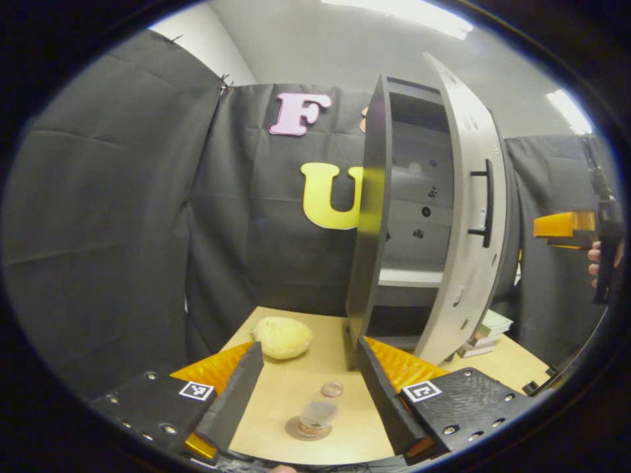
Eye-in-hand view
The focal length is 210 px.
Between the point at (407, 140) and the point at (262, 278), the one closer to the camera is the point at (407, 140).
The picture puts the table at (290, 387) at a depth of 16.1 inches.
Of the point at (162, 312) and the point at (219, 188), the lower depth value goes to the point at (162, 312).
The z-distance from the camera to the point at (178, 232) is 29.4 inches.
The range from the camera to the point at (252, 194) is 33.7 inches.
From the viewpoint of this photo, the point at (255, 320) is 30.2 inches away.
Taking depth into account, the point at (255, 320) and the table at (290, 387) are 16.0 inches apart.
